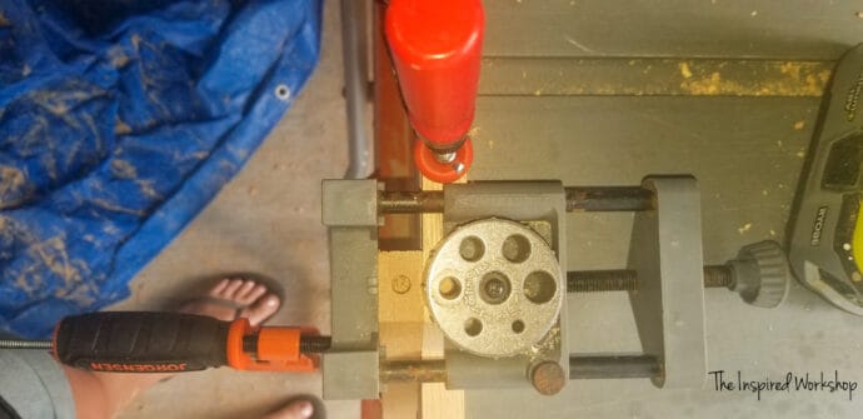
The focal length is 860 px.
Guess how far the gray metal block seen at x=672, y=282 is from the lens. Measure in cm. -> I'd say 34 centimeters.
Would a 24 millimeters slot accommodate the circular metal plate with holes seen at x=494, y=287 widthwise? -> no
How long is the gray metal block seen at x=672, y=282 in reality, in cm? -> Estimated 8 centimeters.
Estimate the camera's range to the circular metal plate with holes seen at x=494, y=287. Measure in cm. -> 33 centimeters, roughly.
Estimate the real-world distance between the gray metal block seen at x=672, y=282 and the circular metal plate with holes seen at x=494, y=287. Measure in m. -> ~0.07 meters
